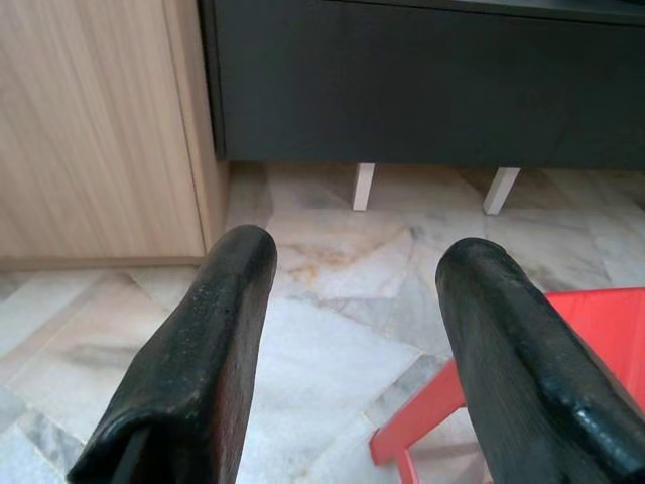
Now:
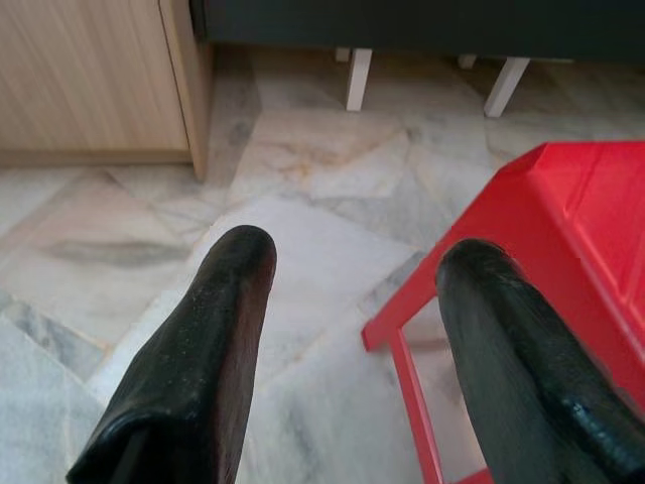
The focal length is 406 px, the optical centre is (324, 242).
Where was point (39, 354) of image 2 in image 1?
[47, 469]
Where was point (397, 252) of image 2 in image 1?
[403, 355]
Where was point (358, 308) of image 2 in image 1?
[365, 415]
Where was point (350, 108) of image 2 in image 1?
[356, 208]
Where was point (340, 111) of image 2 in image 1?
[346, 210]
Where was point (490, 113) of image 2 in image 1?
[489, 210]
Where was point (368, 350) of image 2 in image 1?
[376, 464]
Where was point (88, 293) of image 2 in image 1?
[100, 401]
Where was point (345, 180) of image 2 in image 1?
[351, 281]
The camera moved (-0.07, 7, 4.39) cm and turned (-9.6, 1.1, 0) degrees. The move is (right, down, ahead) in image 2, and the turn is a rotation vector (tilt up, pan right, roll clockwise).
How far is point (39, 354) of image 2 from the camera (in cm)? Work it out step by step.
Same point in image 1: (47, 469)
Lens distortion: small
Without the rotation = (47, 469) rotated by (9.6, -1.1, 0) degrees = (57, 389)
Disparity in y = 389 - 354 = 35 px
Pixels from centre = 389 - 242 = 147 px
Depth = (focal length * move down - pixels from centre * move ahead) / disparity = (406 * 7 - 147 * 4.39) / 35 = (2842 - 645.33) / 35 = 2196.67 / 35 = 62.8 cm
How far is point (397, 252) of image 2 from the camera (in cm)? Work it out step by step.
Same point in image 1: (403, 355)
Lens distortion: small
Without the rotation = (403, 355) rotated by (9.6, -1.1, 0) degrees = (393, 284)
Disparity in y = 284 - 252 = 32 px
Pixels from centre = 284 - 242 = 42 px
Depth = (focal length * move down - pixels from centre * move ahead) / disparity = (406 * 7 - 42 * 4.39) / 32 = (2842 - 184.38) / 32 = 2657.62 / 32 = 83.1 cm
